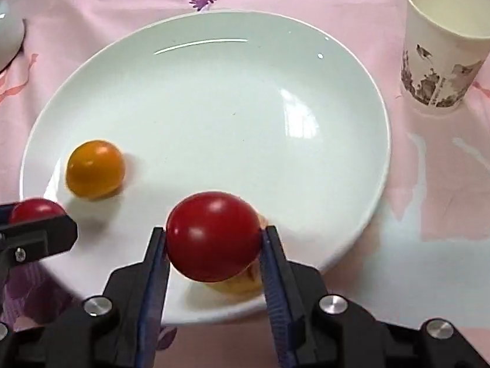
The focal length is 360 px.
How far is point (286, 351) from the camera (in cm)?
6.8
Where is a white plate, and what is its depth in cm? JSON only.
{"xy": [255, 106], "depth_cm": 26.5}
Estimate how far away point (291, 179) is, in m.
0.224
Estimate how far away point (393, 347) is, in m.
0.063
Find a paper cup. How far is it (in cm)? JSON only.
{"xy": [454, 19], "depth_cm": 20.8}
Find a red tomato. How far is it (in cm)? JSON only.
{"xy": [213, 230], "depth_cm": 10.2}
